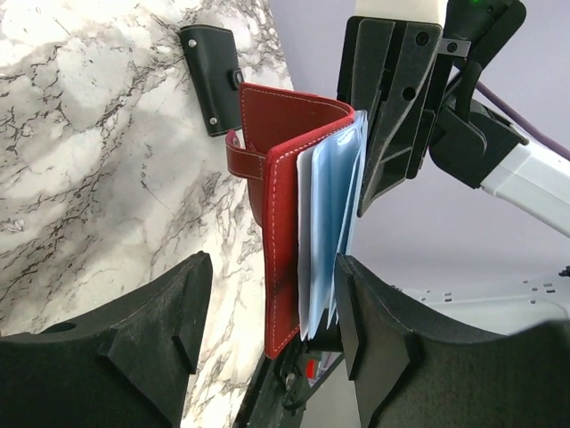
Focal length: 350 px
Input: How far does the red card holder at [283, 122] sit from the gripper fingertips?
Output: 3.4 in
